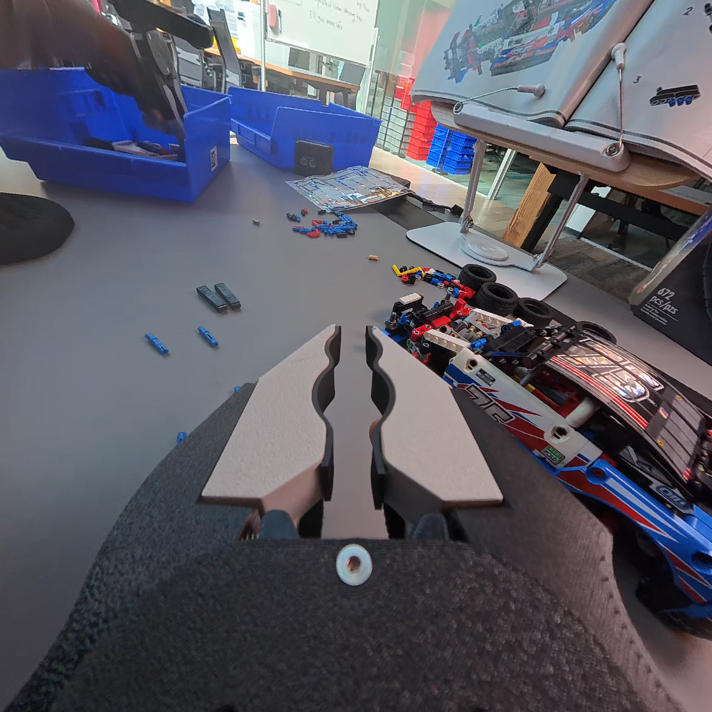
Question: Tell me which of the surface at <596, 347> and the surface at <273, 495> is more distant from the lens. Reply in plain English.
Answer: I'd go with the surface at <596, 347>.

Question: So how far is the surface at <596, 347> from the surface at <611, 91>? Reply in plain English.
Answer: ~10.6 in

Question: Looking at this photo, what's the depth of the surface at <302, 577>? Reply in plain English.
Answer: Roughly 1.9 in from the viewpoint.

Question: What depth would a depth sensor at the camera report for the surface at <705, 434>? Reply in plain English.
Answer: Approximately 6.9 in.

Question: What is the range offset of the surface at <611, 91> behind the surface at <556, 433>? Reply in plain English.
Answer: 4.0 in more distance.

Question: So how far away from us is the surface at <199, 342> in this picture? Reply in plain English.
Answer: 9.3 in or so.

